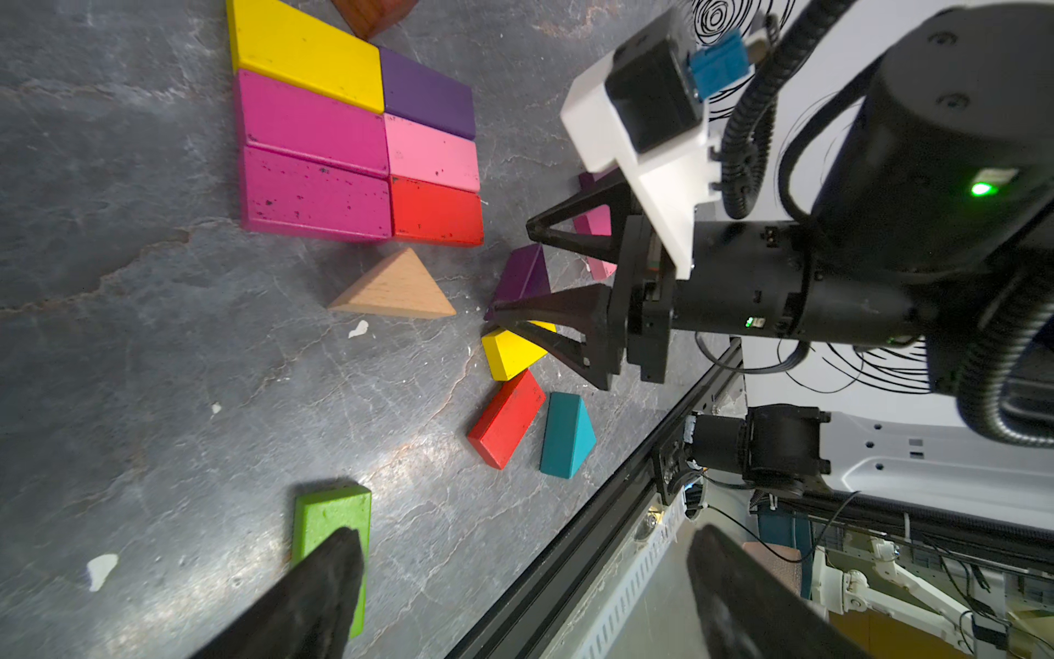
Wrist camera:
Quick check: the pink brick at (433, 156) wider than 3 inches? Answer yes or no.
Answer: no
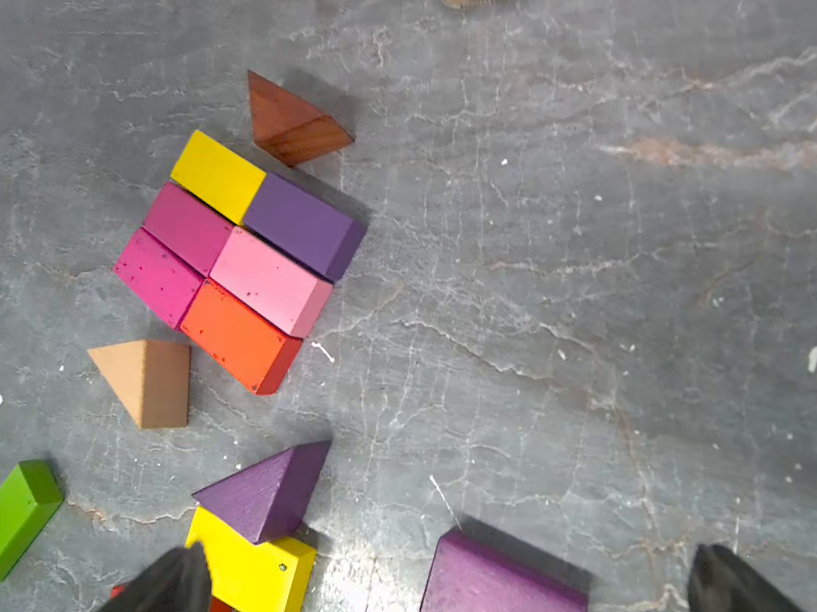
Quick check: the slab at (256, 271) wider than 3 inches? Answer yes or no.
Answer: no
